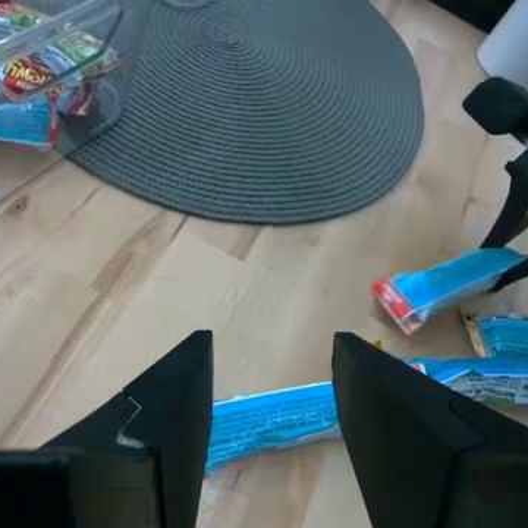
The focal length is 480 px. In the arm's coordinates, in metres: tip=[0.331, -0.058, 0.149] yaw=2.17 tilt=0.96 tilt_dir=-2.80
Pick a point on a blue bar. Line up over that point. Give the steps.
Blue bar: pixel (269, 418)
Where the gripper would land: (150, 464)
Gap right in the image ≈ 0.050 m
Gap up in the image ≈ 0.018 m
Image right, in the arm's axes = (cos(yaw), sin(yaw)) = (cos(2.17), sin(2.17)) = (-0.564, 0.826)
Image up, in the arm's axes = (-sin(yaw), cos(yaw)) = (-0.826, -0.564)
Move = gap right × image right + gap up × image up = 0.050 × (-0.564, 0.826) + 0.018 × (-0.826, -0.564) = (-0.043, 0.031) m
New position = tip + move = (0.331, -0.058) + (-0.043, 0.031) = (0.288, -0.027) m
Length of the move = √((-0.043)² + 0.031²) = 0.053 m
Lined up already (within 0.02 m)? 0.053 ≥ 0.02, so no
